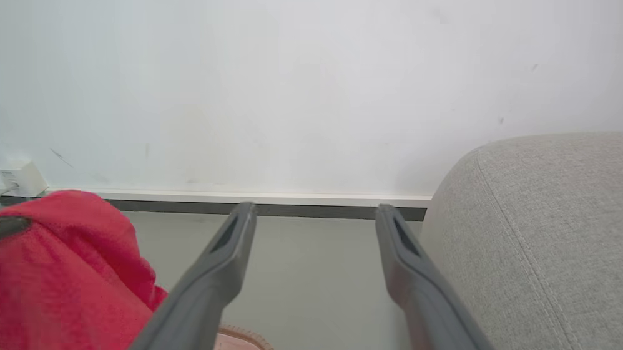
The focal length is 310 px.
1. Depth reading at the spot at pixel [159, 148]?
72.5 centimeters
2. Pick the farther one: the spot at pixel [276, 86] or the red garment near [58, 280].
the spot at pixel [276, 86]
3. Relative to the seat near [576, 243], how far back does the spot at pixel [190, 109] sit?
44.8 centimeters
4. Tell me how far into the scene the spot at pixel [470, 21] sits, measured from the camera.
48.8 centimeters
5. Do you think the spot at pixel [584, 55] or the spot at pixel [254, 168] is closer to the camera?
the spot at pixel [584, 55]
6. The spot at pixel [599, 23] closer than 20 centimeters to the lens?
nope
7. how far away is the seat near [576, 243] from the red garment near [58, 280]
36.8 centimeters
